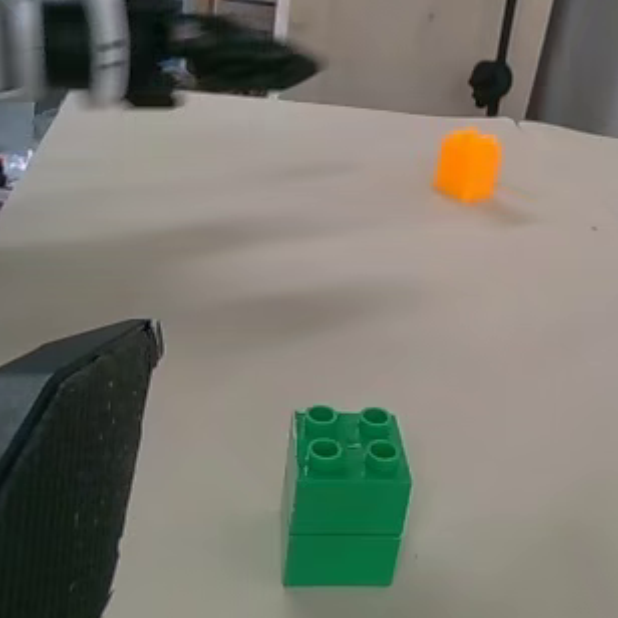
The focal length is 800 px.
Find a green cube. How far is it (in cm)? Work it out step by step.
Position in the image: (350, 496)
Endpoints: (347, 412), (347, 584)
Apparent size = 584 − 412 = 172 px
True size ≈ 4.9 cm
Depth = focal length × true size ÷ apparent size = 800 × 4.9 ÷ 172 = 22.8 cm
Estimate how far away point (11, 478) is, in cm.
6.4
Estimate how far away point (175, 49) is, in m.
0.380
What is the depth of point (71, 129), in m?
0.541
